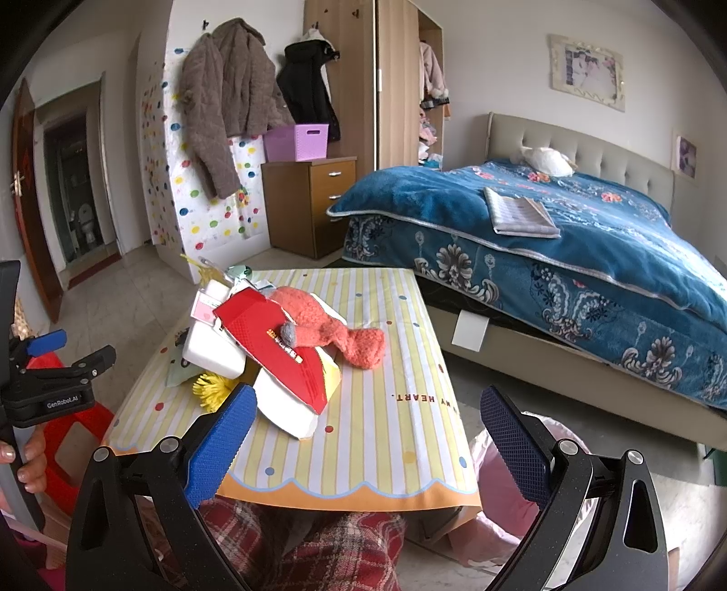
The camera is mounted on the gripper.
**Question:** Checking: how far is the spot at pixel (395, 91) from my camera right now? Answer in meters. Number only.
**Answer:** 1.406

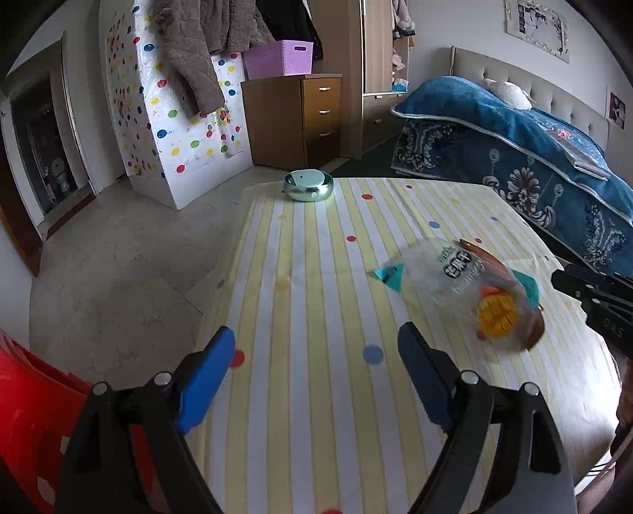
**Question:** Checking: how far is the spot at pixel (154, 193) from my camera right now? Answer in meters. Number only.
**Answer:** 1.214

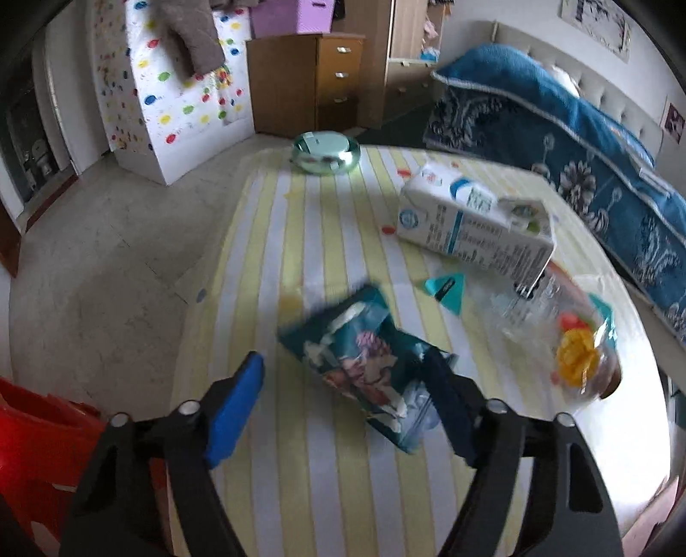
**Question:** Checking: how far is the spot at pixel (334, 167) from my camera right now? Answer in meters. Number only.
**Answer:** 0.225

